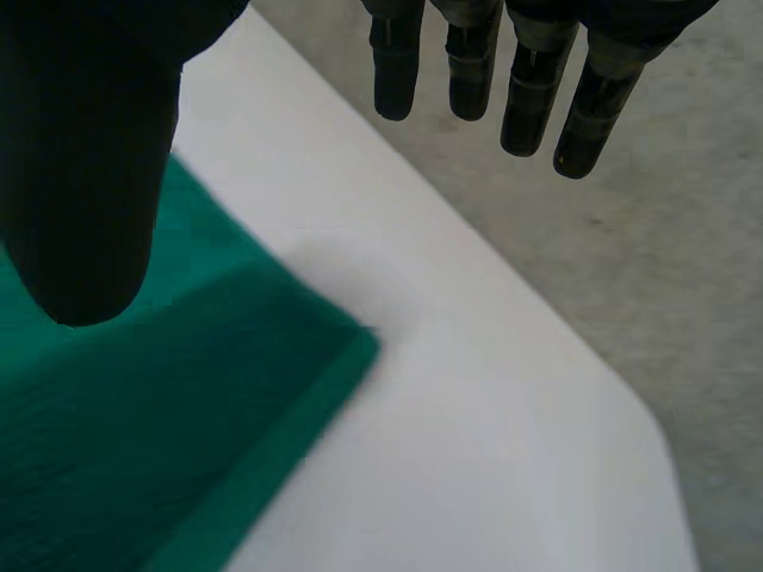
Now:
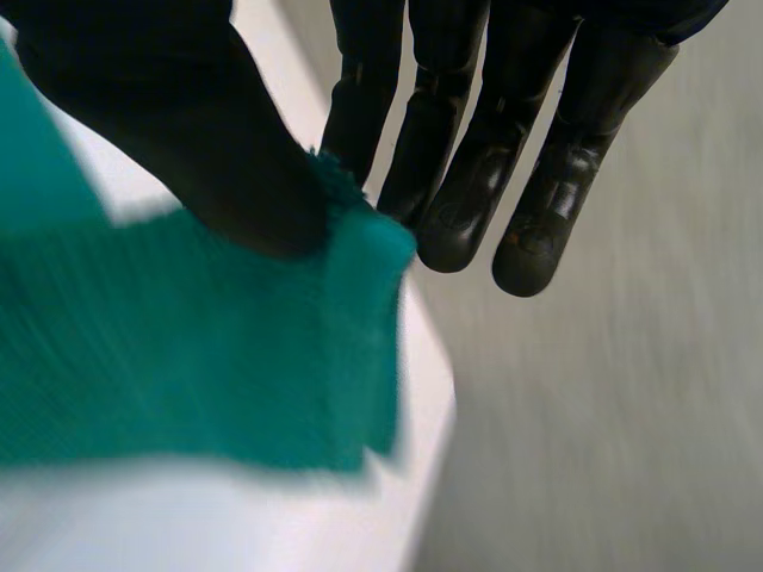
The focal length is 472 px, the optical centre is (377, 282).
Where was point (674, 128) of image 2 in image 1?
out of view
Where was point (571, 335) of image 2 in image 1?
out of view
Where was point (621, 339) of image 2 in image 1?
out of view
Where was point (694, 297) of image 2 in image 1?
out of view
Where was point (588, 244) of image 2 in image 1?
out of view
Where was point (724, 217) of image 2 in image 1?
out of view
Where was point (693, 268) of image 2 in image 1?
out of view
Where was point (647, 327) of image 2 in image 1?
out of view
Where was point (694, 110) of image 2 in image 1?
out of view
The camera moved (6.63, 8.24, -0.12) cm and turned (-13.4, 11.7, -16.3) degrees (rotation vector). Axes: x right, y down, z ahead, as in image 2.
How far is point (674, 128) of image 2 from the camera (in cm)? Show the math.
Same point in image 1: out of view, so can't triangulate
Depth by eye ≈ 49.4 cm
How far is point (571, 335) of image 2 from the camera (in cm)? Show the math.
Same point in image 1: out of view, so can't triangulate
Depth by eye ≈ 63.2 cm
